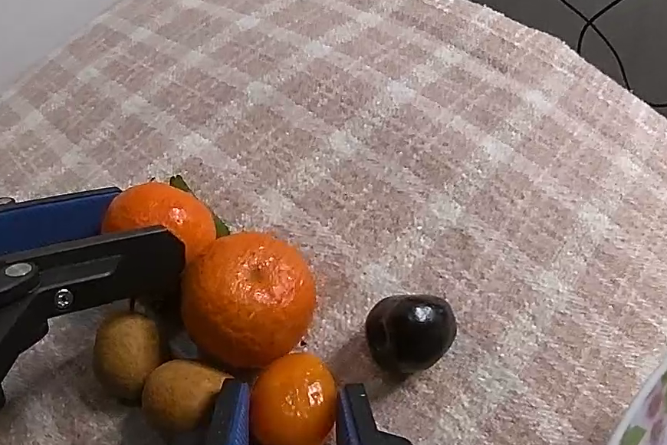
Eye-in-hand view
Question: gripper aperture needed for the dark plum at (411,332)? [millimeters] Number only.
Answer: 26

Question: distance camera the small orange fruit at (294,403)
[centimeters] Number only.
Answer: 12

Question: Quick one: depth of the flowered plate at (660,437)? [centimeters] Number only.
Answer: 9

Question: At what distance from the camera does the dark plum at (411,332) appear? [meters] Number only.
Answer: 0.12

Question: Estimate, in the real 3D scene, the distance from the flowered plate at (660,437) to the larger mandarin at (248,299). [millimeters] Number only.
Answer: 122

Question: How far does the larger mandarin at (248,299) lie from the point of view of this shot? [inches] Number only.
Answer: 5

